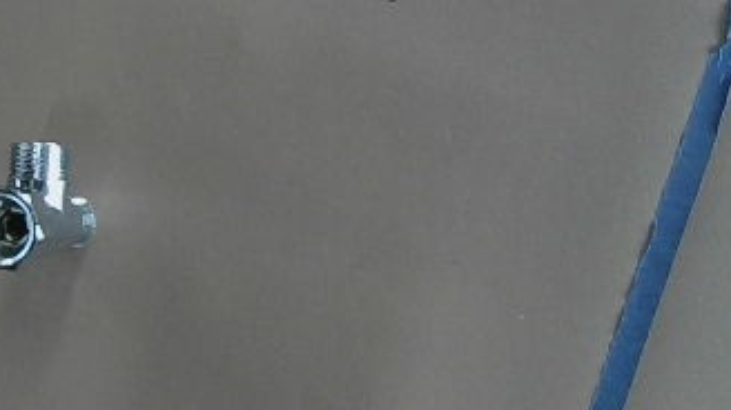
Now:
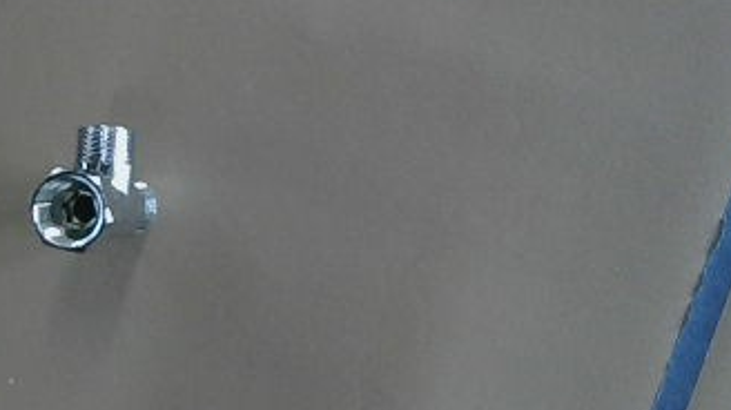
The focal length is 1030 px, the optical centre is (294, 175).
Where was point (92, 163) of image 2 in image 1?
[25, 180]
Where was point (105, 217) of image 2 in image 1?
[36, 234]
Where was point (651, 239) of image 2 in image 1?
[584, 243]
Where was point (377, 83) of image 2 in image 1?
[311, 93]
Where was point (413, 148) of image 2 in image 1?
[348, 157]
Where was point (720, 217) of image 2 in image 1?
[651, 219]
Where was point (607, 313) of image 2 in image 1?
[542, 317]
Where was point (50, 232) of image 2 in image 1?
out of view
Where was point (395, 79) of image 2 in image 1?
[329, 89]
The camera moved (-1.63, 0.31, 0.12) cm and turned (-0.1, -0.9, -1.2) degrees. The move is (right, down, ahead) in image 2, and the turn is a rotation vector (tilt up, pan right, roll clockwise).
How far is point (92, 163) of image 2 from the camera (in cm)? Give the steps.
In image 1: (25, 180)
Lens distortion: small
Without the rotation = (25, 180) rotated by (0.1, 0.9, 1.2) degrees = (42, 173)
Parallax in x = 42 - 92 = -50 px
Pixels from centre = 42 - 294 = -252 px
Depth = (focal length × move right - pixels from centre × move ahead) / parallax = (1030 × (-1.63) - (-252) × 0.12) / (-50) = (-1678.9 - (-30.24)) / (-50) = -1648.66 / (-50) = 33.0 cm
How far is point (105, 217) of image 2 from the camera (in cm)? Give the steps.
In image 1: (36, 234)
Lens distortion: small
Without the rotation = (36, 234) rotated by (0.1, 0.9, 1.2) degrees = (52, 227)
Parallax in x = 52 - 105 = -53 px
Pixels from centre = 52 - 294 = -242 px
Depth = (focal length × move right - pixels from centre × move ahead) / parallax = (1030 × (-1.63) - (-242) × 0.12) / (-53) = (-1678.9 - (-29.04)) / (-53) = -1649.86 / (-53) = 31.1 cm
